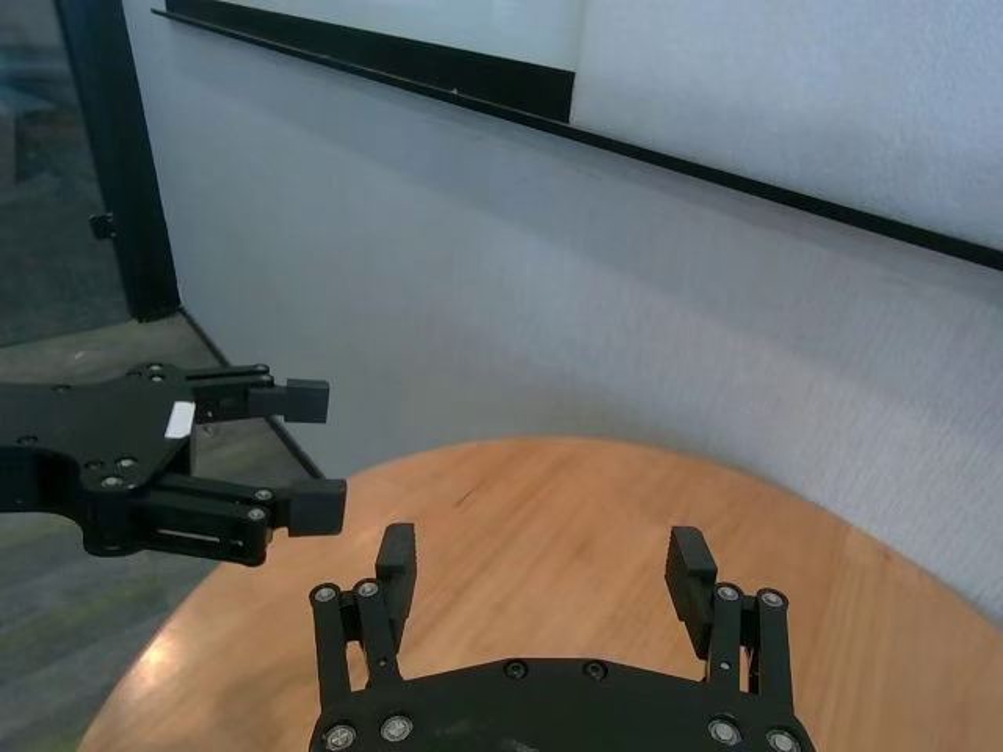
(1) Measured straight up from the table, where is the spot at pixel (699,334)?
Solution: It's 0.096 metres up.
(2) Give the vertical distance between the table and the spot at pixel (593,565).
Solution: Its height is 0.000 metres.
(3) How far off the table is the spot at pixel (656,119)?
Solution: It's 0.272 metres up.
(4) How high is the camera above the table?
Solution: It's 0.354 metres up.
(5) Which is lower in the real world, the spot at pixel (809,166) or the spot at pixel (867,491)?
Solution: The spot at pixel (867,491) is lower.
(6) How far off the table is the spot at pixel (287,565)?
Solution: It's 0.000 metres up.
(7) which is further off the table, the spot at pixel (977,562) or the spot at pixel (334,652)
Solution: The spot at pixel (334,652) is higher.
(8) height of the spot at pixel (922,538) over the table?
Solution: It's 0.024 metres up.
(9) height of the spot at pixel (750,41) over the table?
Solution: It's 0.339 metres up.
